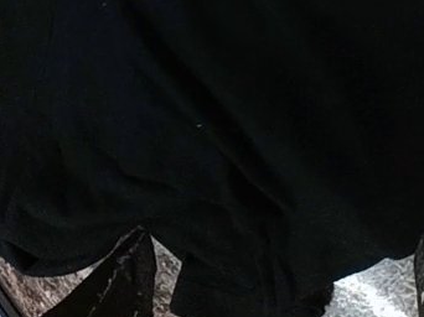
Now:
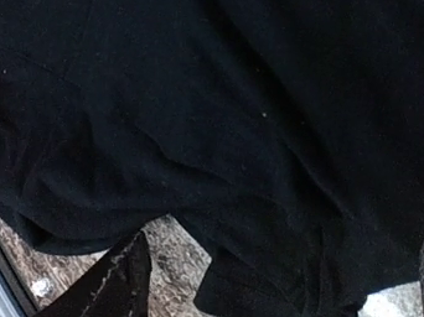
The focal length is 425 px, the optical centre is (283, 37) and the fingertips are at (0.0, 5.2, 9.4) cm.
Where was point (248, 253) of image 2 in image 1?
[212, 256]
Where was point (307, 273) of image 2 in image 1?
[260, 270]
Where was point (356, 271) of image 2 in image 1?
[304, 265]
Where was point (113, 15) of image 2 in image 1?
[71, 45]
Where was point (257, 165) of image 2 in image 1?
[201, 173]
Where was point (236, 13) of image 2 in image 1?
[168, 34]
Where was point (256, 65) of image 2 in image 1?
[188, 81]
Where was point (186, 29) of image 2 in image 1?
[129, 53]
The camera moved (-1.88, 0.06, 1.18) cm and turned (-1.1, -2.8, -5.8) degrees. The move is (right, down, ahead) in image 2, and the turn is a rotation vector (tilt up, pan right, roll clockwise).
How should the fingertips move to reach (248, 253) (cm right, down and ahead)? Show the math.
Match in image 1: (212, 256)
Lens distortion: too large to triangulate
Depth by eye ≈ 16.9 cm
Right of the camera ≈ -1.5 cm
Down from the camera ≈ 9.4 cm
Offset = (right, down, depth) − fingertips = (-1.5, 9.4, 16.9) − (0.0, 5.2, 9.4) = (-1.5, 4.2, 7.5) cm
Between the fingers? no
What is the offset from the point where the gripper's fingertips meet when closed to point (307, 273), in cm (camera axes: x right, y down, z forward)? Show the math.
Match in image 1: (260, 270)
Lens distortion: too large to triangulate
Depth by eye ≈ 14.5 cm
Right of the camera ≈ 0.9 cm
Down from the camera ≈ 9.0 cm
Offset = (right, down, depth) − fingertips = (0.9, 9.0, 14.5) − (0.0, 5.2, 9.4) = (0.9, 3.8, 5.1) cm
Between the fingers? no
